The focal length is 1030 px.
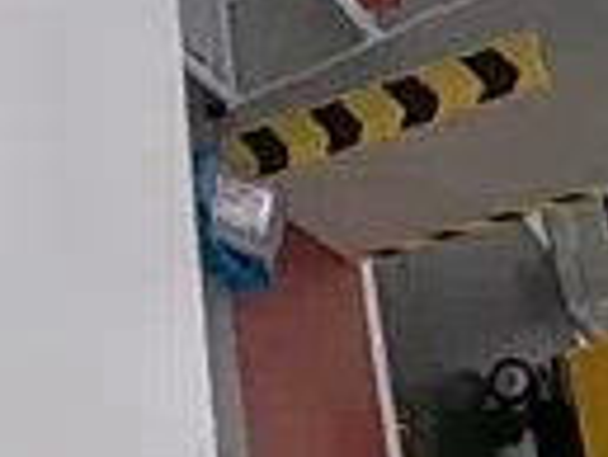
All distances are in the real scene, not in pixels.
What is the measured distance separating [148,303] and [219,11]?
83.78 inches

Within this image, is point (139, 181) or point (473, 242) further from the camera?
point (473, 242)

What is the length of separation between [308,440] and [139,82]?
212.2cm

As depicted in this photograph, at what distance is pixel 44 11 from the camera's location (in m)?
0.46

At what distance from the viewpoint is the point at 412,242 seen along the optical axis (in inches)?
119.58

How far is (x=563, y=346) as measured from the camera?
616.0 cm

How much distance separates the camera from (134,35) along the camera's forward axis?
52.9 cm

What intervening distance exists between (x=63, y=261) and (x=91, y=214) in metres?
0.04

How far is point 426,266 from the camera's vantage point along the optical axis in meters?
3.97

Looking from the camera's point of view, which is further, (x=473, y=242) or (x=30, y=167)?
(x=473, y=242)

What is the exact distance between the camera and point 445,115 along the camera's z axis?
231.9 cm

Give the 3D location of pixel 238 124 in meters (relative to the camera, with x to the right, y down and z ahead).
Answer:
(-0.160, -0.253, 2.491)

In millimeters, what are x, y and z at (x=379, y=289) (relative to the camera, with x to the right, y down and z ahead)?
(249, 201, 3383)

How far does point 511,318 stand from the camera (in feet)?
16.52

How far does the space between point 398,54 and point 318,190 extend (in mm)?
461

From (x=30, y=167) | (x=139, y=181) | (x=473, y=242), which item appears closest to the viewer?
(x=30, y=167)

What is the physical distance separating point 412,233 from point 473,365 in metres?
1.41

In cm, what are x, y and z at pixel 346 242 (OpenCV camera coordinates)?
(12.4, 4.0, 297.9)

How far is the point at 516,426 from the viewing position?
4.40 metres

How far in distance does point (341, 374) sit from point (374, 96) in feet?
2.88

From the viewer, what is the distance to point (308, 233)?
289.8cm

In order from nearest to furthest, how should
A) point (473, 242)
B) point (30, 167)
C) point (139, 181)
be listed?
point (30, 167) < point (139, 181) < point (473, 242)
